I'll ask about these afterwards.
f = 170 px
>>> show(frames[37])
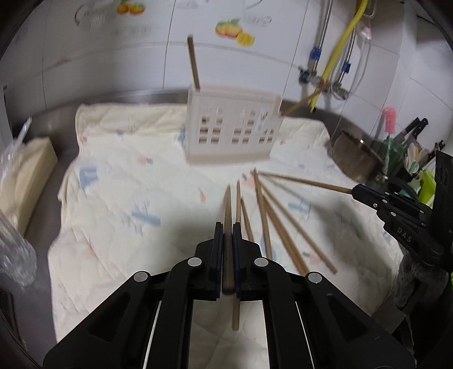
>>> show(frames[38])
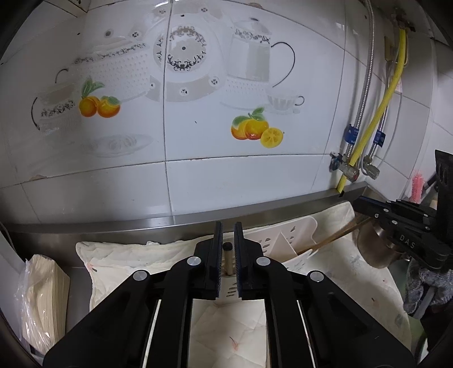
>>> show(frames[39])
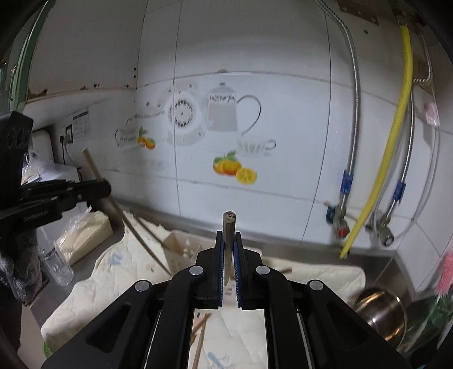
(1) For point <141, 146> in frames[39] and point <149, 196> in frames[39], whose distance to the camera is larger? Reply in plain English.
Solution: From the camera's viewpoint, the farther of point <141, 146> in frames[39] and point <149, 196> in frames[39] is point <149, 196> in frames[39].
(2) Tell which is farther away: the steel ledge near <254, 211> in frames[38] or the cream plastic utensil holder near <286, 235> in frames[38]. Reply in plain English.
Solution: Ranking the steel ledge near <254, 211> in frames[38] and the cream plastic utensil holder near <286, 235> in frames[38] by depth, the farther comes out as the steel ledge.
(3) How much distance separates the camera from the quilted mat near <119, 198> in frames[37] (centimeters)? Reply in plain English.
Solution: In camera coordinates, the quilted mat near <119, 198> in frames[37] has a depth of 23.5 cm.
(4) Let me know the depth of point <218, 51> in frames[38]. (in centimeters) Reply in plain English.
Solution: The range from the camera to point <218, 51> in frames[38] is 18.4 cm.
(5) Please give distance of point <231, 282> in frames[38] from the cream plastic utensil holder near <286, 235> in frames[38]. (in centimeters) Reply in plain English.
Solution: The vector from point <231, 282> in frames[38] to the cream plastic utensil holder near <286, 235> in frames[38] has a length of 14.0 cm.
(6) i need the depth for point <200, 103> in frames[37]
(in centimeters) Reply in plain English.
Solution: Looking through the camera, point <200, 103> in frames[37] is about 25.0 cm away.
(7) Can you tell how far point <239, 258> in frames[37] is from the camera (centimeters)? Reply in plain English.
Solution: Measured from the camera, point <239, 258> in frames[37] is 7.9 cm away.
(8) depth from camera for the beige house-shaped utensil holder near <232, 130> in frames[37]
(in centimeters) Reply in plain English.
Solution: The beige house-shaped utensil holder near <232, 130> in frames[37] sits 30.4 cm from the camera.
